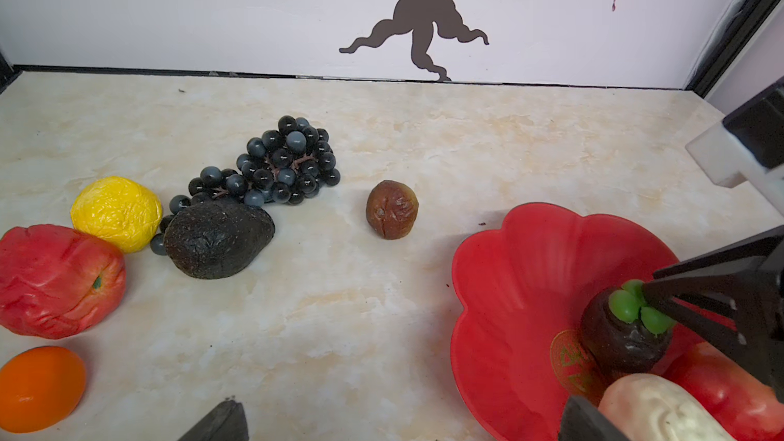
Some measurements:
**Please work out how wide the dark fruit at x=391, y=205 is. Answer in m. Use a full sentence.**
The dark fruit at x=391, y=205 measures 0.046 meters across.

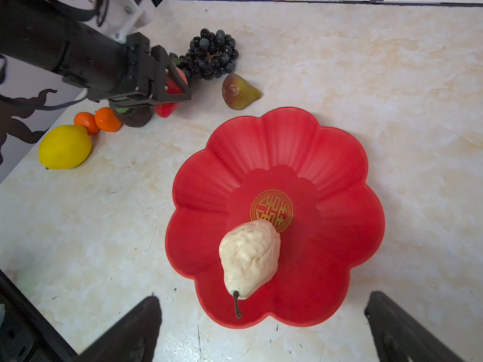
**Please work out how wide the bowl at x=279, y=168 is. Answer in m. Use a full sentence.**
The bowl at x=279, y=168 measures 0.246 meters across.

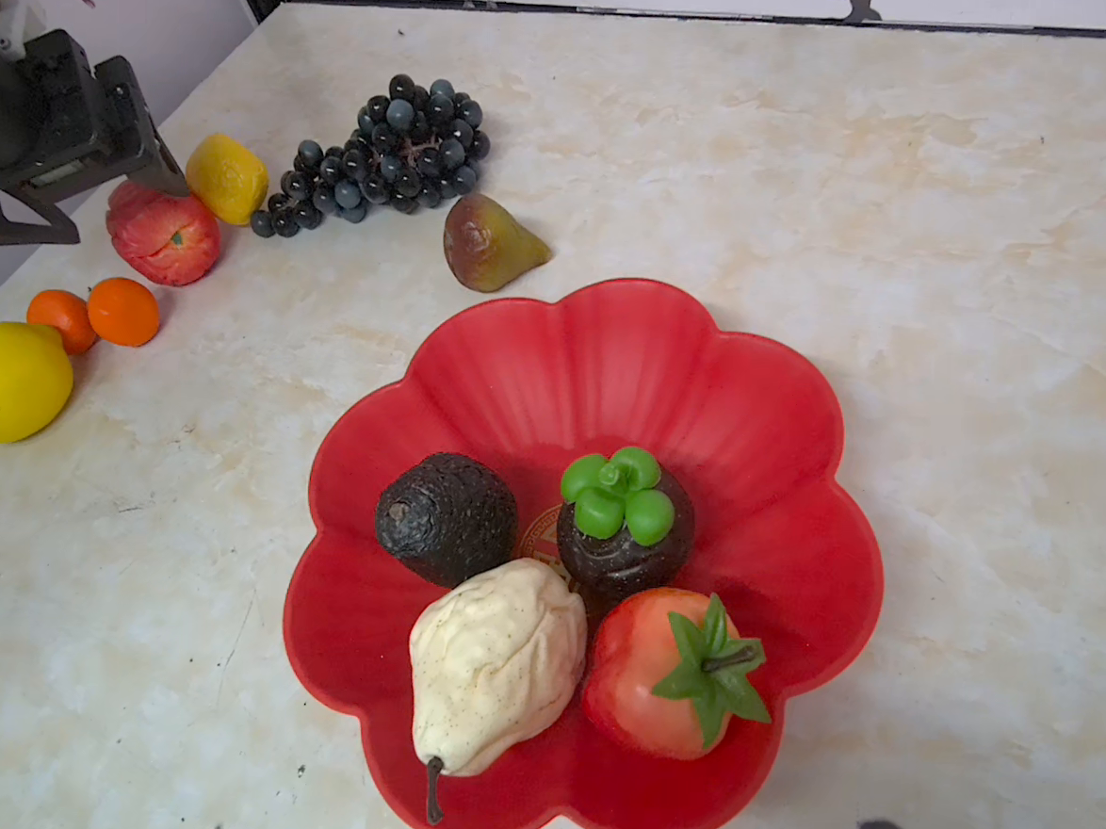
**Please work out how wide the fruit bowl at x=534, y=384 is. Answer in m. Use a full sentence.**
The fruit bowl at x=534, y=384 measures 0.247 meters across.

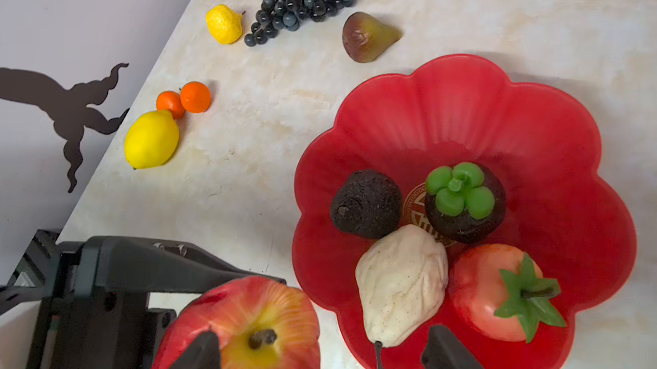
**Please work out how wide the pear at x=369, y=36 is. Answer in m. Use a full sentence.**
The pear at x=369, y=36 measures 0.055 meters across.

